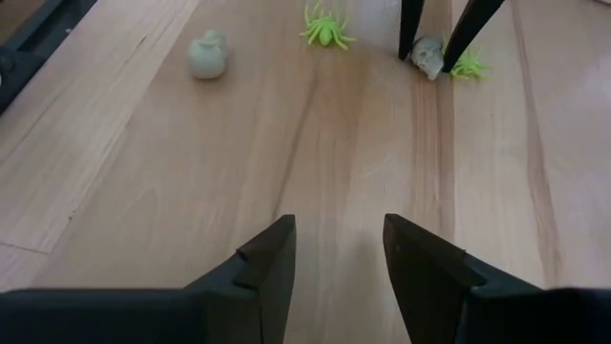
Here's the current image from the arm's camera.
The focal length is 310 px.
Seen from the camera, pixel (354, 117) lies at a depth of 14.6 centimeters.
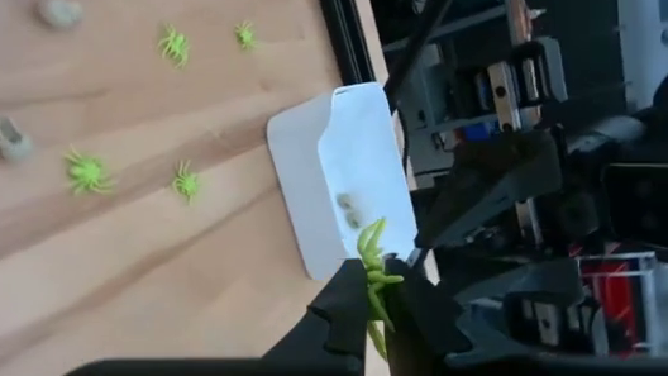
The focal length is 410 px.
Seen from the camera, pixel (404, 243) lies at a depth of 48.2 centimeters.
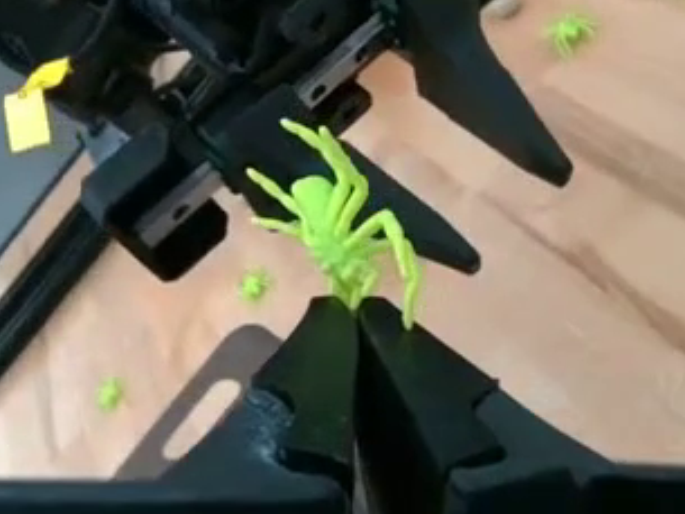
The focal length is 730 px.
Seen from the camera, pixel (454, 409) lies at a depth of 7.0 centimeters.
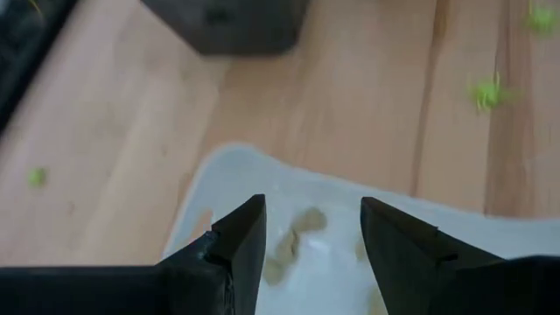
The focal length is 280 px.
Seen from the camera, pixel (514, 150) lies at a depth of 19.4 centimeters.
